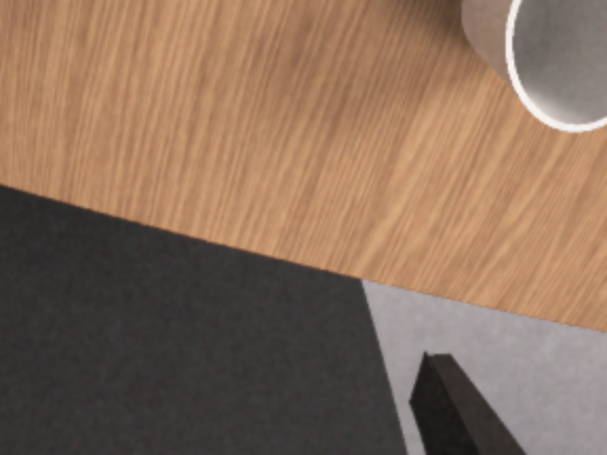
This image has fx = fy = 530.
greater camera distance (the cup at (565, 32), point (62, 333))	point (62, 333)
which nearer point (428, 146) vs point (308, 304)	point (428, 146)
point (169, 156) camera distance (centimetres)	27
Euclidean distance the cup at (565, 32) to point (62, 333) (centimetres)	63
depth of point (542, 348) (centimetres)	133
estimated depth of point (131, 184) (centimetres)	28
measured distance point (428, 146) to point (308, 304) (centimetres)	62
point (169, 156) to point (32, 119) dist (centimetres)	8
